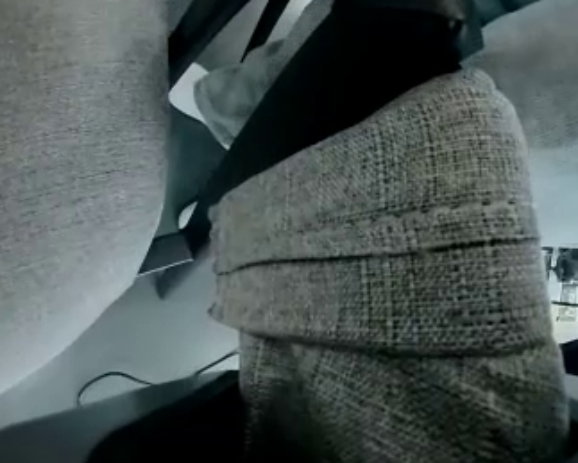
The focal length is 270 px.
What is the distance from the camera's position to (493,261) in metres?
0.053

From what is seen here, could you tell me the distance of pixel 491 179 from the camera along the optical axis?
2.19 inches

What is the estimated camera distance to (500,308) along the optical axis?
51 mm

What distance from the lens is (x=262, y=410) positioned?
0.085m

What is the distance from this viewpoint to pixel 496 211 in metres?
0.054

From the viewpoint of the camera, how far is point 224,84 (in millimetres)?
473

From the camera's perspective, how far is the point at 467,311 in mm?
55

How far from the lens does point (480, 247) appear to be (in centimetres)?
5.5
